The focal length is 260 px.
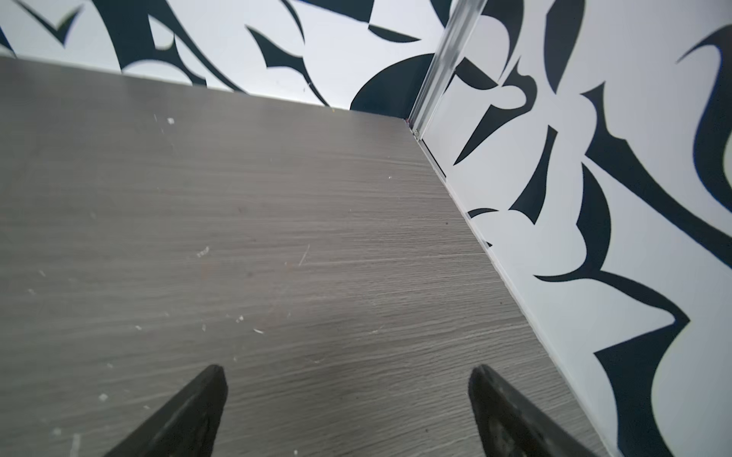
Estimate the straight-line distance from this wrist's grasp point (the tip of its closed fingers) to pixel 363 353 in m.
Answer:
0.134

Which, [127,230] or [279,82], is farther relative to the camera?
[279,82]

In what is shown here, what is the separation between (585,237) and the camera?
289 mm

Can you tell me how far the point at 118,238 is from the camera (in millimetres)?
227

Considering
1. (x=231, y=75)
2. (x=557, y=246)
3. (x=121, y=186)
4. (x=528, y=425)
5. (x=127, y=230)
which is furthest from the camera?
(x=231, y=75)

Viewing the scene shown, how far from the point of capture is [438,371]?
225 mm

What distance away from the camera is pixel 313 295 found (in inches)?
9.44

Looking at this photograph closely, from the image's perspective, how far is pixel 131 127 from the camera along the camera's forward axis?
1.039 ft

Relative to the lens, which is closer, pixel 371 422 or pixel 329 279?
pixel 371 422

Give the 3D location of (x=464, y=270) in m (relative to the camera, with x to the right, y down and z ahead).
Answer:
(0.139, 0.045, 0.310)

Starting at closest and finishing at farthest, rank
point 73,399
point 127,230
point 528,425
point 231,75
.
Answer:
point 528,425
point 73,399
point 127,230
point 231,75

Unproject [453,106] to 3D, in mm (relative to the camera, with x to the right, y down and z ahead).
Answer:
(198, -224, 487)

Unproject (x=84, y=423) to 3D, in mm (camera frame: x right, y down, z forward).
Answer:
(-158, 108, 152)

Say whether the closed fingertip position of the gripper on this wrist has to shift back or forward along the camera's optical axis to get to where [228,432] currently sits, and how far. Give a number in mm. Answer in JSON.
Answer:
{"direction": "forward", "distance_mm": 72}

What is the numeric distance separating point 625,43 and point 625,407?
1.121 feet

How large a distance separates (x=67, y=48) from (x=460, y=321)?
25.01 inches

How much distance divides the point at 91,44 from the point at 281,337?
49.8cm

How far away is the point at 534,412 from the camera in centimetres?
6.7

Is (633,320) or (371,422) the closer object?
(371,422)

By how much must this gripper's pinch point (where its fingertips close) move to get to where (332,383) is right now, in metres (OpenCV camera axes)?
(-0.012, 0.060, 0.104)

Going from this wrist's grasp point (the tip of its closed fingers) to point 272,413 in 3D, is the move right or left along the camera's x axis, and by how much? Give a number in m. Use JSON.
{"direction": "left", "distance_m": 0.052}

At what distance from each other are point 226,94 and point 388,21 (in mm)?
298

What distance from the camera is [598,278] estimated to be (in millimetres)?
277

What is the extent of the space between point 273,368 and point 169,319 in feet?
0.288

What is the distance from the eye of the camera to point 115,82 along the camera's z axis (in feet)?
1.199

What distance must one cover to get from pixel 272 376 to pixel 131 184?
0.234 meters

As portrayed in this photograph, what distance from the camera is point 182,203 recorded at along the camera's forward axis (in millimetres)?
266
